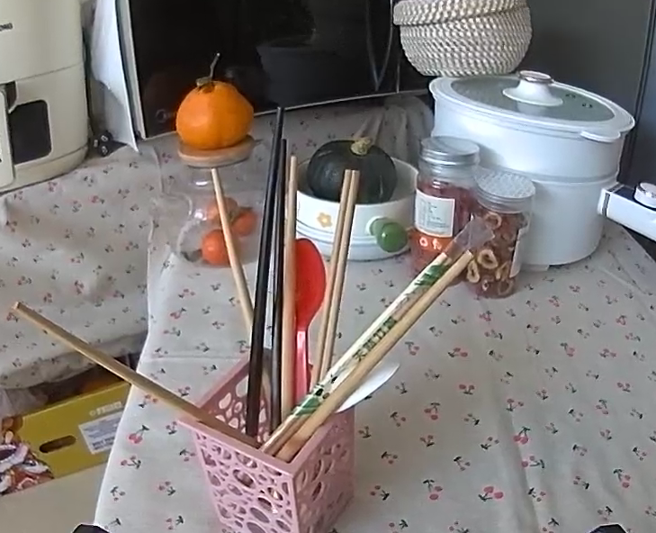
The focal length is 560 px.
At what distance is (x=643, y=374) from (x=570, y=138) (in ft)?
0.779

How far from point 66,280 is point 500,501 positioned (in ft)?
1.943

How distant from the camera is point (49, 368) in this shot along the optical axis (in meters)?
0.671

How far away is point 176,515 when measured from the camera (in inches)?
13.28

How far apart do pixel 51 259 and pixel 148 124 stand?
213 millimetres

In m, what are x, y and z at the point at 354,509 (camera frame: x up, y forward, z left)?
(-0.160, 0.342, -0.017)

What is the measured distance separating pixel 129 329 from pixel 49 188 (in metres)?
0.226

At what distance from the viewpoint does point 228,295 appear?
1.829 ft

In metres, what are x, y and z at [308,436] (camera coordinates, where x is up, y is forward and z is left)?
(-0.087, 0.277, 0.011)

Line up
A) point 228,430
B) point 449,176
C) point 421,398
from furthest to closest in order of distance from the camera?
point 449,176 → point 421,398 → point 228,430

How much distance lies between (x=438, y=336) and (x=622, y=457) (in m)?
0.201

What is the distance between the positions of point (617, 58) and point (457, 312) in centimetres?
50.6

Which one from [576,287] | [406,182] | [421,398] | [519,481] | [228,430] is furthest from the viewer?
[406,182]

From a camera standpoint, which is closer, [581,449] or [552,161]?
[581,449]

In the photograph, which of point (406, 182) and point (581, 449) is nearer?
point (581, 449)

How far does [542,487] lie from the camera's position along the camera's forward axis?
349 millimetres

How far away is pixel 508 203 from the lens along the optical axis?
497 millimetres

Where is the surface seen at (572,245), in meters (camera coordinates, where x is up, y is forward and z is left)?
(0.031, 0.573, -0.270)

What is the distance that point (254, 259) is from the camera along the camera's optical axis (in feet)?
2.013

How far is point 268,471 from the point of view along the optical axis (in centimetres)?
26.7

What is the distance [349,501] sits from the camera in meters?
0.347

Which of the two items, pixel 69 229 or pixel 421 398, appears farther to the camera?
pixel 69 229

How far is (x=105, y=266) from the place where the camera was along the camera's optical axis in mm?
704
